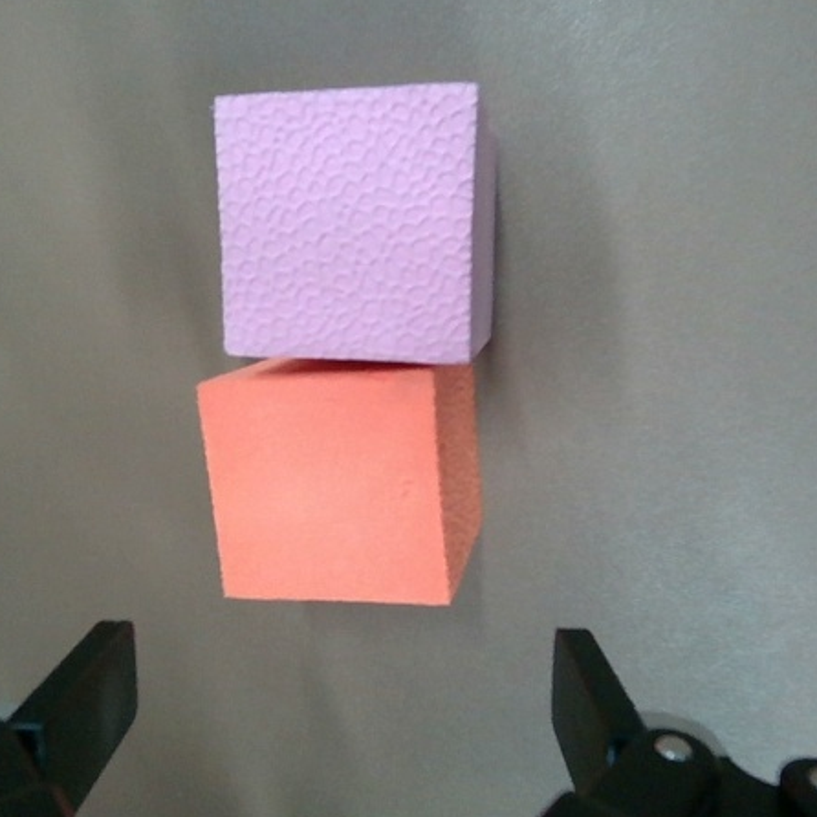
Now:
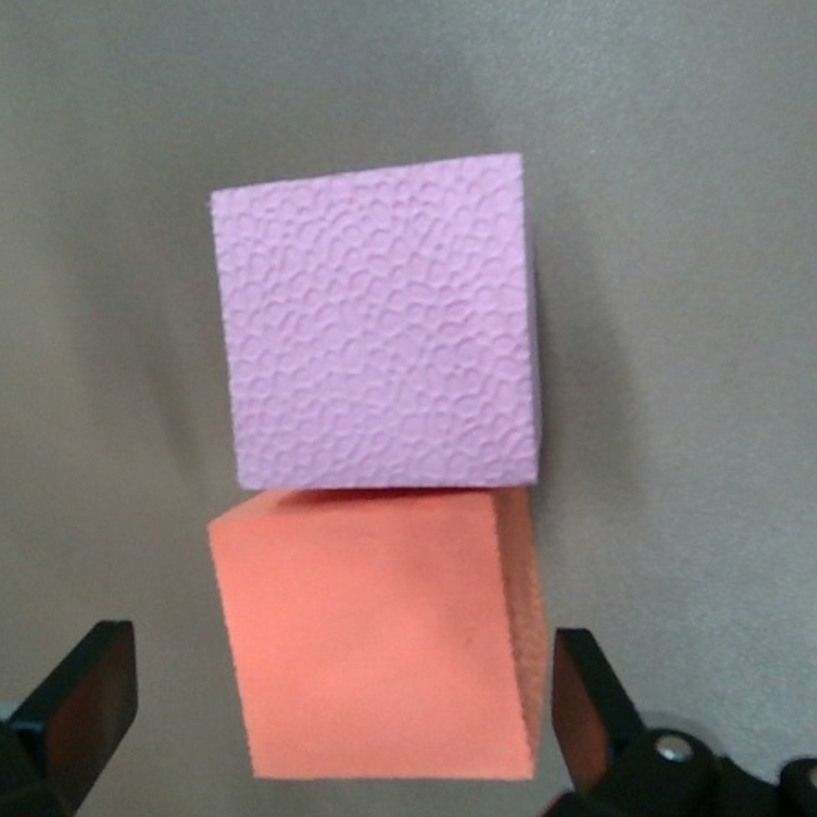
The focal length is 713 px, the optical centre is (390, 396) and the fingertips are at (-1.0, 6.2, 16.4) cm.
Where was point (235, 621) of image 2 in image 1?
[214, 467]
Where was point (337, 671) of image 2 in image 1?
[297, 512]
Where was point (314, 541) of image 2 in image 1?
[284, 402]
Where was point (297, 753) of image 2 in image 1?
[260, 579]
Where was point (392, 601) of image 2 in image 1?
[345, 455]
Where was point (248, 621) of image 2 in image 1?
[225, 468]
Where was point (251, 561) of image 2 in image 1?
[231, 417]
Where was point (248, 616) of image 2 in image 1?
[225, 463]
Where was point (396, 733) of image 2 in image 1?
[341, 565]
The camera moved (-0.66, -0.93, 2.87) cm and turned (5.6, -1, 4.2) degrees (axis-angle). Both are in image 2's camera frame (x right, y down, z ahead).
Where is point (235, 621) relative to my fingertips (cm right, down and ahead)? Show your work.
Match in image 1: (214, 467)
Lens distortion: small
With the camera's turn undone = (214, 467) rotated by (-5.6, 1, -4.2) degrees = (233, 550)
Shift in y = 550 − 621 = -71 px
Pixels from centre = 550 − 396 = 154 px
Depth = (focal length × move down − pixels from centre × move ahead) / shift = (713 × (-0.93) − 154 × 2.87) / (-71) = (-663.09 − 441.98) / (-71) = -1105.07 / (-71) = 15.6 cm
Right of the camera = (x − centre x) × depth / focal length = (235 − 390) × 15.6 / 713 = -3.4 cm
Down from the camera = (y − centre y) × depth / focal length = (621 − 396) × 15.6 / 713 = 4.9 cm
From the fingertips = (right, down, depth) − fingertips = (-3.4, 4.9, 15.6) − (-1.0, 6.2, 16.4) = (-2.4, -1.3, -0.8) cm
Would the fingertips close on that exact spot? maybe
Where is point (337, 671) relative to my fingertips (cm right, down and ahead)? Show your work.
Match in image 1: (297, 512)
Lens distortion: small
With the camera's turn undone = (297, 512) rotated by (-5.6, 1, -4.2) degrees = (319, 591)
Shift in y = 591 − 671 = -80 px
Pixels from centre = 591 − 396 = 195 px
Depth = (focal length × move down − pixels from centre × move ahead) / shift = (713 × (-0.93) − 195 × 2.87) / (-80) = (-663.09 − 559.65) / (-80) = -1222.74 / (-80) = 15.3 cm
Right of the camera = (x − centre x) × depth / focal length = (337 − 390) × 15.3 / 713 = -1.1 cm
Down from the camera = (y − centre y) × depth / focal length = (671 − 396) × 15.3 / 713 = 5.9 cm
From the fingertips = (right, down, depth) − fingertips = (-1.1, 5.9, 15.3) − (-1.0, 6.2, 16.4) = (-0.1, -0.3, -1.1) cm
Would the fingertips close on that exact spot? yes
